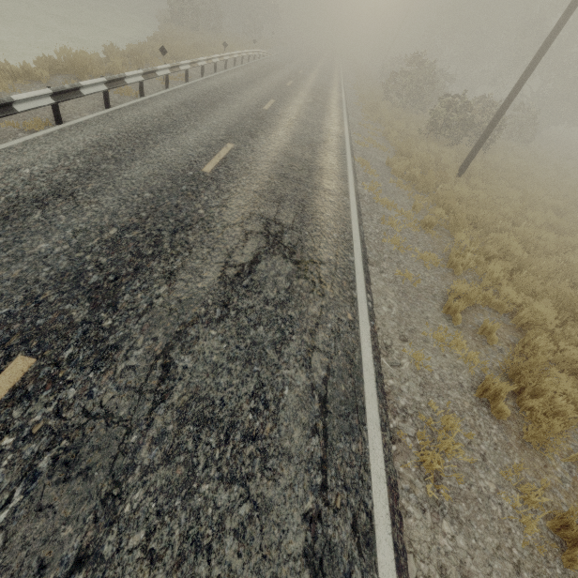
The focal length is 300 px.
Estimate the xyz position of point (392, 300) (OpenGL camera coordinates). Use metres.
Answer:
(1.87, -0.21, -5.45)

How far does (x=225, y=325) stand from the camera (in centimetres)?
381

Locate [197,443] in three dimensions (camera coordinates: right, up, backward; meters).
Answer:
(-0.84, -1.42, -2.76)

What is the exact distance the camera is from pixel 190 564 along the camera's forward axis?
2.19 m

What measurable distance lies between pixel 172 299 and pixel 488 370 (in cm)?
488

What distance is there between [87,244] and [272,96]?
13754mm

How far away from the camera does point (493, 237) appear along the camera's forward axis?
9082mm

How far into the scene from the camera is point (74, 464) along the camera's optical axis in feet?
7.88

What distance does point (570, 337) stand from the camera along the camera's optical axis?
5.98m

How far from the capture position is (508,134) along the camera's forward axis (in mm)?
23055

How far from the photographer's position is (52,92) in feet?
20.8

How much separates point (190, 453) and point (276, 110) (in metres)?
13.5

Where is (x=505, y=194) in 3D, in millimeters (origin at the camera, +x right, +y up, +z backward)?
(8787, 3847, -12289)

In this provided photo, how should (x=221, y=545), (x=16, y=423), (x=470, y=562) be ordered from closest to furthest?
(x=221, y=545)
(x=16, y=423)
(x=470, y=562)

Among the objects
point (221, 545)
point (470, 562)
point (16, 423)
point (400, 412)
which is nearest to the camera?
point (221, 545)

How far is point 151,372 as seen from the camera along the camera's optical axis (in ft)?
10.2

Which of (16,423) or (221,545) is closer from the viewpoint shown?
(221,545)

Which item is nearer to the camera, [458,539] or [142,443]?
[142,443]

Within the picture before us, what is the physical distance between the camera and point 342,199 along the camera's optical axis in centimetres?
781

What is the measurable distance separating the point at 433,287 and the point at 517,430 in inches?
111

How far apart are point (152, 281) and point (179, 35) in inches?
1091

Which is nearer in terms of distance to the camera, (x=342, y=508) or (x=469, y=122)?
(x=342, y=508)
